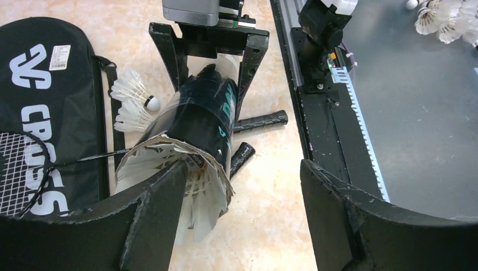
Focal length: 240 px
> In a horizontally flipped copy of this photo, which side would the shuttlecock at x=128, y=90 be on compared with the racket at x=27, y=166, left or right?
Left
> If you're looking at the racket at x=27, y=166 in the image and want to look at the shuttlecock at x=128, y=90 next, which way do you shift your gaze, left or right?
Right
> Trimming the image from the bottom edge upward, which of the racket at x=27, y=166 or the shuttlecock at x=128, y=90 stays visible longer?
The shuttlecock
